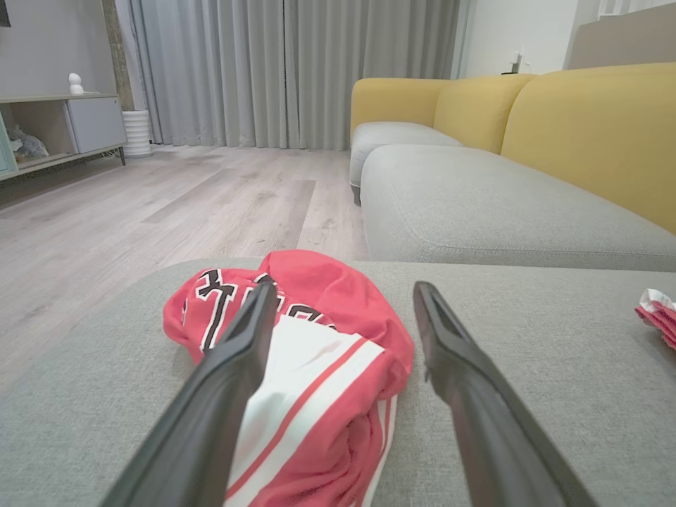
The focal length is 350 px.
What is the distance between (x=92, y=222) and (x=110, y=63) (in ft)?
6.871

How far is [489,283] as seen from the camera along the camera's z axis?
360 millimetres

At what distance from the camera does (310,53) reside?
3286mm

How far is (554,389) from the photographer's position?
0.728 feet

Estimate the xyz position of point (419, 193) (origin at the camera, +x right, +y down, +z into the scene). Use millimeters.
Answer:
(186, -137, 787)

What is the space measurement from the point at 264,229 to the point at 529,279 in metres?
1.264

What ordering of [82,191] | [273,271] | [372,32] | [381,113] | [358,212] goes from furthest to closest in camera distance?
1. [372,32]
2. [381,113]
3. [82,191]
4. [358,212]
5. [273,271]

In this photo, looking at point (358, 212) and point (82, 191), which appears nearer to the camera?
point (358, 212)

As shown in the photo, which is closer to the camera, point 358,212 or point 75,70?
point 358,212

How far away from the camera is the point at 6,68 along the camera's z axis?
6.549 feet

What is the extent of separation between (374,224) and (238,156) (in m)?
2.486

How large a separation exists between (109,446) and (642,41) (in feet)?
5.808

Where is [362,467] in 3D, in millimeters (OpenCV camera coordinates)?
(11, 98, 152)

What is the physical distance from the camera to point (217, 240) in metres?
1.394

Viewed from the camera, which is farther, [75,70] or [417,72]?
[417,72]

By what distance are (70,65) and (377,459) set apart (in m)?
3.361

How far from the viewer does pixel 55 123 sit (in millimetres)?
2070

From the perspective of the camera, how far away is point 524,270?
389mm

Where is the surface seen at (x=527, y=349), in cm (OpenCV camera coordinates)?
(14.8, 7.5, 26.0)

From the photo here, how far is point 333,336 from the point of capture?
18.9 cm

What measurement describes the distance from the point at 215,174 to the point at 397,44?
2.143 metres

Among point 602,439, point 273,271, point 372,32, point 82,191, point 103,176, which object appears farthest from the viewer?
point 372,32

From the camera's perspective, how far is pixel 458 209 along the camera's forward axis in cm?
66.5
